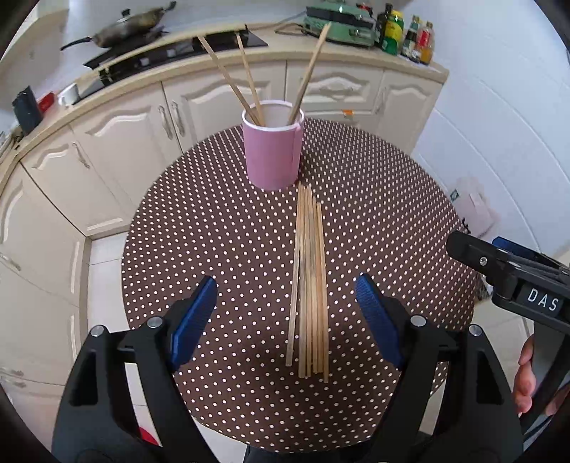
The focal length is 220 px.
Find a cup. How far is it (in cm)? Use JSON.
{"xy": [272, 150], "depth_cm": 26.3}
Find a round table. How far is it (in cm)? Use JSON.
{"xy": [392, 199], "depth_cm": 33.2}
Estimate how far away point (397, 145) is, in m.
1.066
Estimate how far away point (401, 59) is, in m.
0.695
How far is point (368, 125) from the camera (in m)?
0.901
